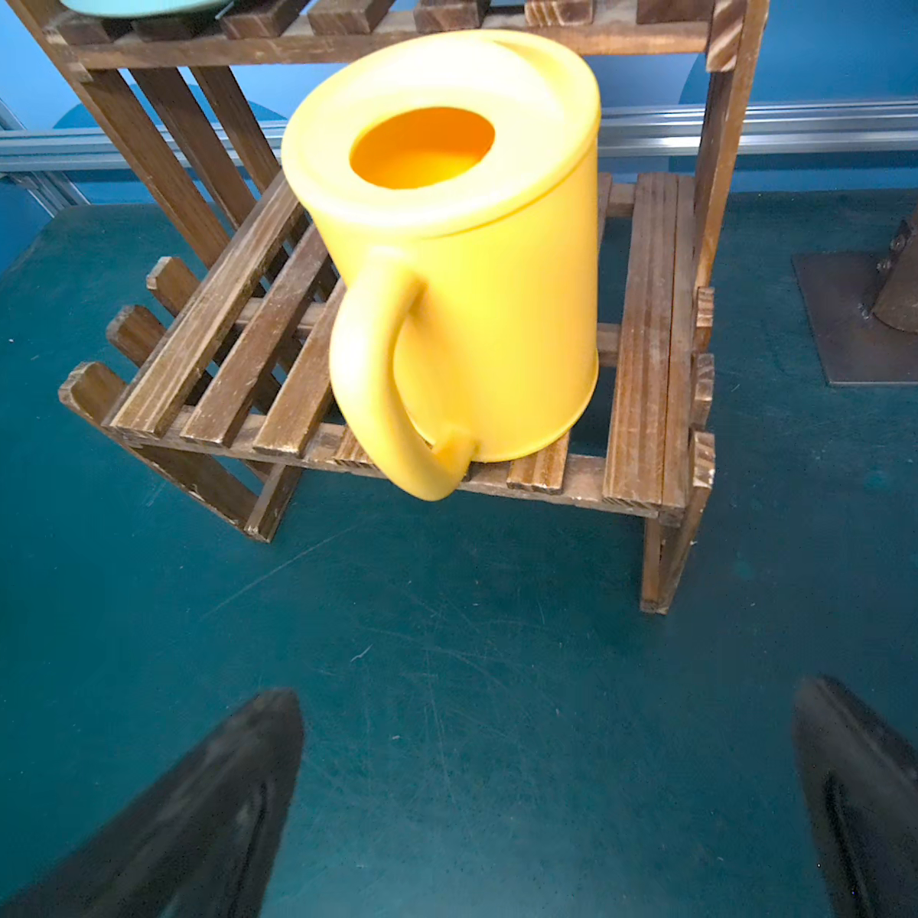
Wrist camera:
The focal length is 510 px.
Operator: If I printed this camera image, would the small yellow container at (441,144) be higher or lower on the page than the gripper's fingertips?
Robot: Higher.
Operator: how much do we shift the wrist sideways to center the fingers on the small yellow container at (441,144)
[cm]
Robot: Left: 3.1 cm.
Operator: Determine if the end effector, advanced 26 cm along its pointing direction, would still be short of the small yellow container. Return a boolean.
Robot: False
